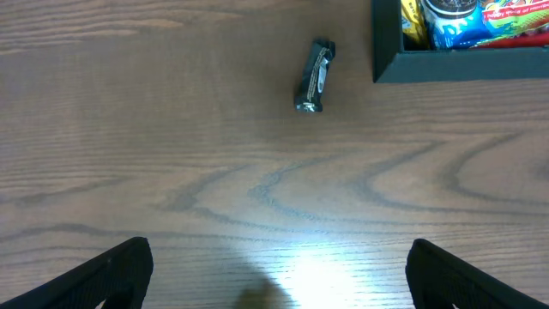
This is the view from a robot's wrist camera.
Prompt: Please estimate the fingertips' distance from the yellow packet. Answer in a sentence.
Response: The fingertips are 27.7 cm from the yellow packet.

